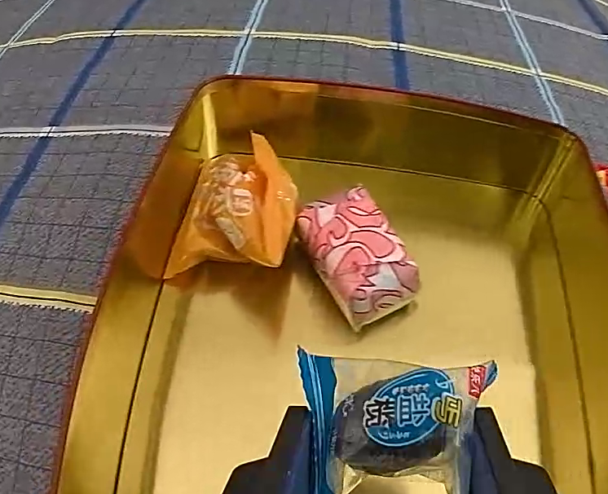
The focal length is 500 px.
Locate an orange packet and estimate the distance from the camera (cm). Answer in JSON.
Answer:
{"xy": [231, 212], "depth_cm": 18.8}

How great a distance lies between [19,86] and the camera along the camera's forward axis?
0.991 ft

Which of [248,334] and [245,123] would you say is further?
[245,123]

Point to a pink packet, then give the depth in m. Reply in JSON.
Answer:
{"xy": [357, 253], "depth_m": 0.186}

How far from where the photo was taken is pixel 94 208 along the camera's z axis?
0.762 ft

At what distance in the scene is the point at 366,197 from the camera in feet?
0.668

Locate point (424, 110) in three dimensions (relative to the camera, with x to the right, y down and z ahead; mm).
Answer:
(52, -62, 216)

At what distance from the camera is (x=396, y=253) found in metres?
0.186

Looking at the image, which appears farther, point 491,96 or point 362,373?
point 491,96

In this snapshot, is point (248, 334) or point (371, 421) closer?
point (371, 421)

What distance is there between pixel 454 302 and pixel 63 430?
15.9 cm

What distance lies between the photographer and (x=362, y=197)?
0.667 feet

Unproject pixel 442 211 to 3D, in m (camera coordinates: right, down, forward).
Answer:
(0.067, -0.018, 0.236)

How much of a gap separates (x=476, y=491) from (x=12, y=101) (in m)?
0.346

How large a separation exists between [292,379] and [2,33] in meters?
0.401

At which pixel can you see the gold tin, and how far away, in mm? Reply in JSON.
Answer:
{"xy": [605, 311], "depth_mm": 167}

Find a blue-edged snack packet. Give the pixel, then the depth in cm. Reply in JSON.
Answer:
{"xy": [394, 420], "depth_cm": 10.6}

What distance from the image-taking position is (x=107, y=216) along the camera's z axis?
22.9 centimetres

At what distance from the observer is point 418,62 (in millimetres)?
318

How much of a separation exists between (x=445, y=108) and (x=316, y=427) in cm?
15.7

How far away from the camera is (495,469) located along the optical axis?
0.082m
